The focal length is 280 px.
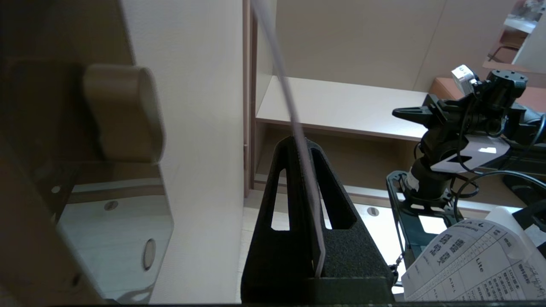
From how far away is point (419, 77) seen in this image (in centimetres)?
135.0

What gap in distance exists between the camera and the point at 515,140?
51.2cm

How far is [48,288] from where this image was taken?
0.083 m

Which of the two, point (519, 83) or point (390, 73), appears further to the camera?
point (390, 73)

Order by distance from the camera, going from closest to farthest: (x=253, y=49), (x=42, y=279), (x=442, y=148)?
(x=42, y=279)
(x=442, y=148)
(x=253, y=49)

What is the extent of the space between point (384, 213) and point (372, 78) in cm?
67.5

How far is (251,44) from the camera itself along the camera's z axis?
100.1cm

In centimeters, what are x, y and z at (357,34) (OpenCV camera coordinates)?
(38.4, -58.5, 129.4)

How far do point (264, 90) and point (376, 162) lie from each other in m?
0.720

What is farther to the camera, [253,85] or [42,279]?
[253,85]

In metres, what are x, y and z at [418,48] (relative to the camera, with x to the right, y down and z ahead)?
(0.658, -0.509, 1.267)

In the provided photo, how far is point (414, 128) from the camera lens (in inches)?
45.32

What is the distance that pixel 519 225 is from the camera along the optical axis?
0.296 meters

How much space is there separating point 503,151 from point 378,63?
94.2 centimetres

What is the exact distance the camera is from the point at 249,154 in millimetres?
1246

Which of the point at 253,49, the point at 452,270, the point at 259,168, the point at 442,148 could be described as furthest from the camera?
the point at 259,168

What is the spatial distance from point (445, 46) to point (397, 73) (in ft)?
0.742

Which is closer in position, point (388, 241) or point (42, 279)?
point (42, 279)

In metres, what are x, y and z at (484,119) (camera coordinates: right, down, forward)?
(0.386, -0.072, 0.507)

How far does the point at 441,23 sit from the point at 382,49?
253 mm

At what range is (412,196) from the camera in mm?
631

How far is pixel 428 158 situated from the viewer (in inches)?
22.97

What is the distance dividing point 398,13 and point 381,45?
0.483 feet
